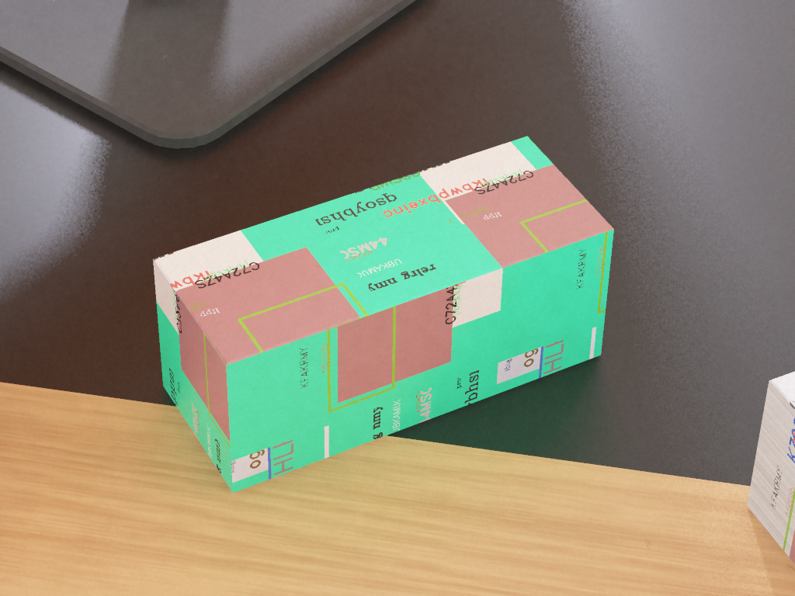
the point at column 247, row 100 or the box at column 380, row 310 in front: The box at column 380, row 310
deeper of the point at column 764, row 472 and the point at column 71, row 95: The point at column 71, row 95
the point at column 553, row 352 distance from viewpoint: 97.8 cm
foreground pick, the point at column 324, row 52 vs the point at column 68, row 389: The point at column 68, row 389
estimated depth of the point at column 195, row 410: 94.3 cm
